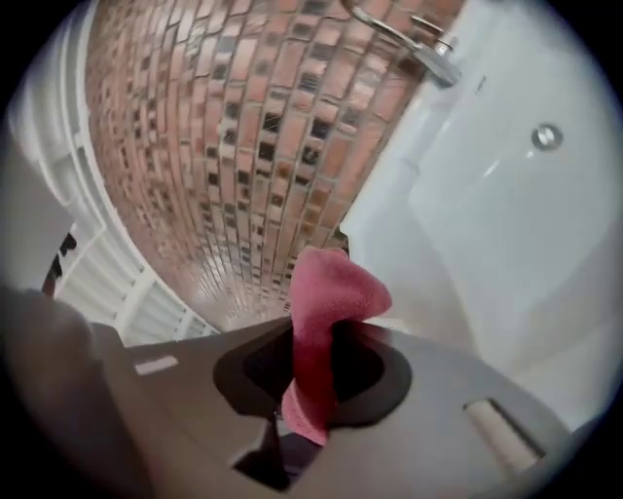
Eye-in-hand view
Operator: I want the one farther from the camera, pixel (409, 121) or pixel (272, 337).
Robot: pixel (409, 121)
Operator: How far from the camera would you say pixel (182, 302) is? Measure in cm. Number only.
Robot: 202.9
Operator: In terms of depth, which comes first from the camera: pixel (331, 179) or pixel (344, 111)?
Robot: pixel (344, 111)
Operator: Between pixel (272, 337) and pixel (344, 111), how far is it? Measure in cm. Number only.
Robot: 42.4
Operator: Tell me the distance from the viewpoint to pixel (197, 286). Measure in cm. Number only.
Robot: 118.0
